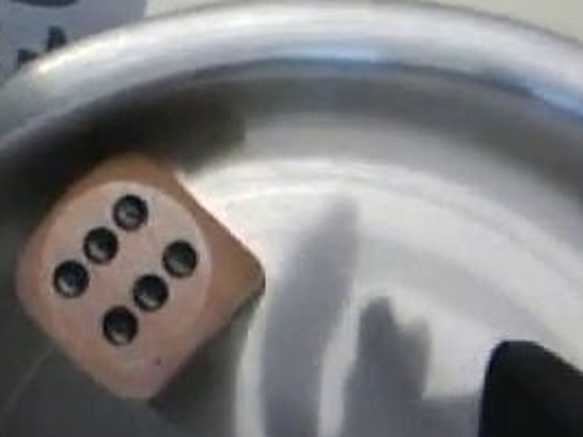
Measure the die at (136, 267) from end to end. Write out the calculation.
Actual span ≈ 2.9 cm
Edges: (57, 346), (199, 205)
Span in pixels = √((199 - 57)² + (346 - 205)²) = 200 px
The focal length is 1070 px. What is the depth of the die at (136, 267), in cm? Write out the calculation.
Distance = focal length · actual span / span in pixels = 1070 · 2.9 / 200 = 15.5 cm
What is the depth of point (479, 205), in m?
0.180
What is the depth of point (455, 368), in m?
0.181
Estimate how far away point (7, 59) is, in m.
0.188
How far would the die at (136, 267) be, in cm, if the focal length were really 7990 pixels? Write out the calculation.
Distance = focal length · actual span / span in pixels = 7990 · 2.9 / 200 = 115.9 cm
